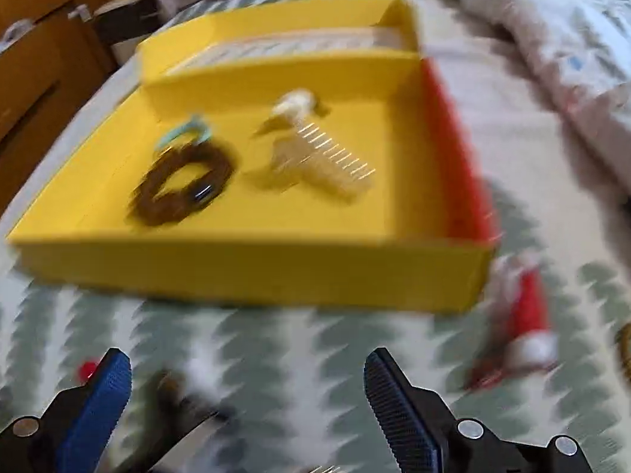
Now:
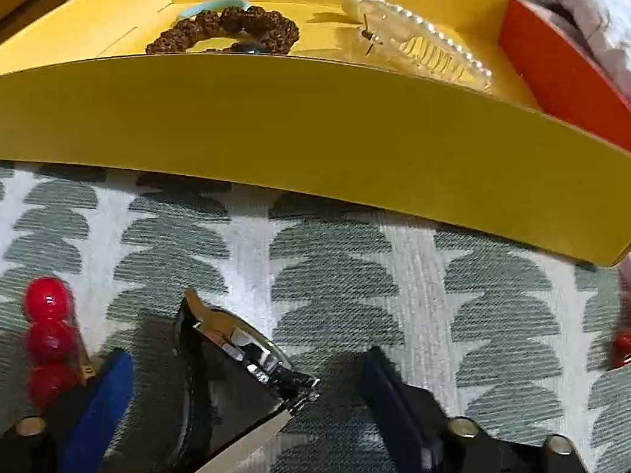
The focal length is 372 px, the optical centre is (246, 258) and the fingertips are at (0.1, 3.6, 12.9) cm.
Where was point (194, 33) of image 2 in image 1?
[164, 172]
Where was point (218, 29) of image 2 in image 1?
[181, 164]
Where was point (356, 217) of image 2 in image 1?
[267, 306]
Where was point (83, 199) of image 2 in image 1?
[108, 308]
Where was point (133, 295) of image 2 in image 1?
[143, 364]
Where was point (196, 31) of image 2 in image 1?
[166, 170]
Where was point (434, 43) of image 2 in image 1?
[329, 156]
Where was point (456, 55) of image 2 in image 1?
[344, 163]
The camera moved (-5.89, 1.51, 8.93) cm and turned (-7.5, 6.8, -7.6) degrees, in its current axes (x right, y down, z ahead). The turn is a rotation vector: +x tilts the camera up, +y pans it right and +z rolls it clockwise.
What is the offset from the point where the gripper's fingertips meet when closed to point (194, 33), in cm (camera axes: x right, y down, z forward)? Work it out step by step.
In image 1: (164, 172)
Lens distortion: too large to triangulate
Depth ≈ 20.6 cm
Right of the camera ≈ -3.4 cm
Down from the camera ≈ -14.5 cm
Offset = (right, down, depth) − fingertips = (-3.4, -14.5, 20.6) − (0.1, 3.6, 12.9) = (-3.5, -18.1, 7.7) cm
Between the fingers? no
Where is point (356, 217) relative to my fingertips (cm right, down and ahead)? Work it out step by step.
In image 1: (267, 306)
Lens distortion: small
Corrected for the turn = (267, 306) rotated by (7.5, -6.8, 7.6) degrees = (220, 257)
Parallax in x = 220 − 356 = -136 px
Pixels from centre = 220 − 246 = -26 px
Depth = (focal length × move right − pixels from centre × move ahead) / parallax = (372 × (-5.89) − (-26) × 8.93) / (-136) = (-2191.08 − (-232.18)) / (-136) = -1958.9 / (-136) = 14.4 cm
Right of the camera = (x − centre x) × depth / focal length = (356 − 246) × 14.4 / 372 = 4.3 cm
Down from the camera = (y − centre y) × depth / focal length = (217 − 258) × 14.4 / 372 = -1.6 cm
Offset = (right, down, depth) − fingertips = (4.3, -1.6, 14.4) − (0.1, 3.6, 12.9) = (4.2, -5.2, 1.5) cm
Between the fingers? no
